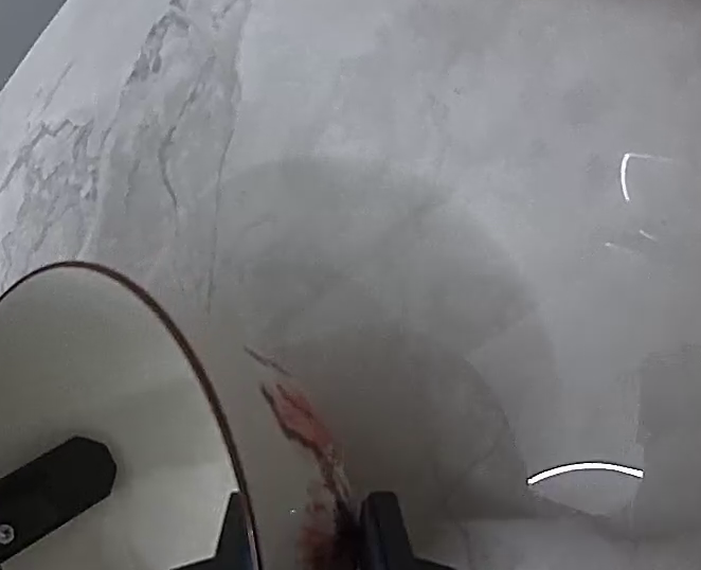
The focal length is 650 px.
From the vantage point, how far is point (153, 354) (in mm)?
165

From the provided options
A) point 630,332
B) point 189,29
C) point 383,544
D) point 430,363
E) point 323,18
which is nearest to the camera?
point 383,544

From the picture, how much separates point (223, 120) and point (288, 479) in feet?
0.431

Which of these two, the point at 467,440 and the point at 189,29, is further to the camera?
the point at 189,29

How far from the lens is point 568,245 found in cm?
13.7

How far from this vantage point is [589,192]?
136mm

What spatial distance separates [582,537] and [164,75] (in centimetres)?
20.3

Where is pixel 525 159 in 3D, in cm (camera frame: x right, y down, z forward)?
(4.0, -2.9, 14.5)

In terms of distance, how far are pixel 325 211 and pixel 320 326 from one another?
31 millimetres

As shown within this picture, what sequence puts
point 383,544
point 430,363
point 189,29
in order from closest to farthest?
point 383,544
point 430,363
point 189,29

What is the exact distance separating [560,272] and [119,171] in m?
0.167

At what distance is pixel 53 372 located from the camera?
0.543 ft

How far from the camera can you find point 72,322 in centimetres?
15.7

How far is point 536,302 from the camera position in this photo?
138 millimetres

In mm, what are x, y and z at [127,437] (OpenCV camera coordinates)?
(-63, 43, 173)

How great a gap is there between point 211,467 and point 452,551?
0.227 ft

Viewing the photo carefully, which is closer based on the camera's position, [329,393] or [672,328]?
[672,328]

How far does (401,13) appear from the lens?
0.171m

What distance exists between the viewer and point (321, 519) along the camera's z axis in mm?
112

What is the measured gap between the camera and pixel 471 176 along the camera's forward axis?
0.498ft

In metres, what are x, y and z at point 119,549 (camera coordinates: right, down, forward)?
(-0.068, 0.077, 0.172)

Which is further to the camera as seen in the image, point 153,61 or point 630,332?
point 153,61

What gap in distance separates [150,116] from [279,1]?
0.064 meters
